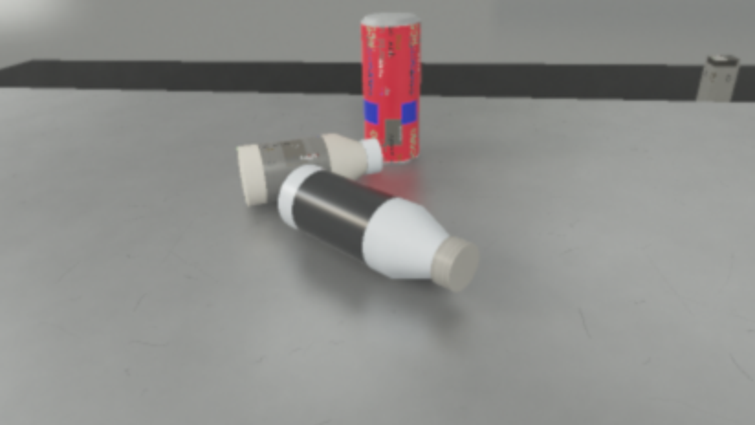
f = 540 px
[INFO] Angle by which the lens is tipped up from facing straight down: 62 degrees
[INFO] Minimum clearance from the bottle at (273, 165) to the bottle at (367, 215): 2 cm
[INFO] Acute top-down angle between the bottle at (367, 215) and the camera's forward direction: 46 degrees
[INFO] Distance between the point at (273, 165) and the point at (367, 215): 12 cm
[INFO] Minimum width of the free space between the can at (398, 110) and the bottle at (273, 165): 2 cm
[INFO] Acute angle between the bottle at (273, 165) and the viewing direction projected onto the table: 71 degrees
